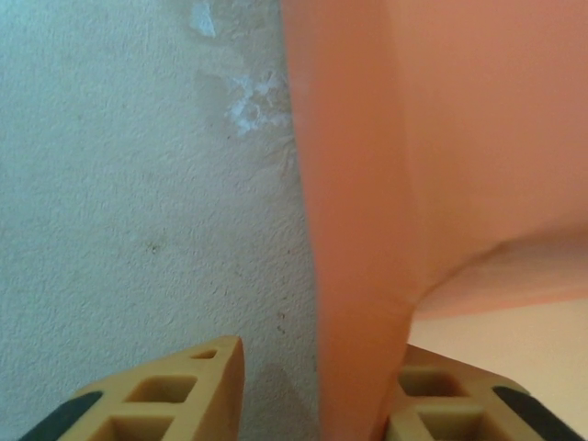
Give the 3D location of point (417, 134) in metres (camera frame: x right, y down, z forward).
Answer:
(0.041, -0.027, 0.116)

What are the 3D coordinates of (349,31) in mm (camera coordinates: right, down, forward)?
(19, -59, 114)

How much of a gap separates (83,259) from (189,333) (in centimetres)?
3.6

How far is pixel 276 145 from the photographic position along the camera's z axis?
11.0 centimetres

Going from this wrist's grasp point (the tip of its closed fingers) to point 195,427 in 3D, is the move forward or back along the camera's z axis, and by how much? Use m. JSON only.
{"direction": "back", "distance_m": 0.039}

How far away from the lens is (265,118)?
0.110m

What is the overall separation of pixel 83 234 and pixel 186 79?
54mm

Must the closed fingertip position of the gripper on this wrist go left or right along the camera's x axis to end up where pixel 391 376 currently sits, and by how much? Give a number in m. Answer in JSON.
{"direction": "right", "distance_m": 0.019}

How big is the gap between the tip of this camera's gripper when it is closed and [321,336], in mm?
15

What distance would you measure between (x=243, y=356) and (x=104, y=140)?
0.238ft

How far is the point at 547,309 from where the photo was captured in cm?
12.2

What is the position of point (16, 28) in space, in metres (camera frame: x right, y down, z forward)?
(-0.080, -0.055, 0.103)

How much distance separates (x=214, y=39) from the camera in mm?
110

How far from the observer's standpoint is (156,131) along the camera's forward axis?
105mm

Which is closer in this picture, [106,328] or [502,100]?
[106,328]

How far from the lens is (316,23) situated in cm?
11.2

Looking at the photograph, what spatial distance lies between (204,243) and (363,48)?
7.9 cm

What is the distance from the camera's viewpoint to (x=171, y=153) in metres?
0.105

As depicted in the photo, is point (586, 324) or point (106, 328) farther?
point (586, 324)

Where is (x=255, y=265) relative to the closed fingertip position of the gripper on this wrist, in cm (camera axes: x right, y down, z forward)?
(-1.1, -2.0, 1.2)

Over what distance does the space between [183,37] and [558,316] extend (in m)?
0.154

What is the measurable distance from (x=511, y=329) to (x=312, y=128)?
3.67 inches

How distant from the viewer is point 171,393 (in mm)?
73

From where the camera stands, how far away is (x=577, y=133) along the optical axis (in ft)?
0.408
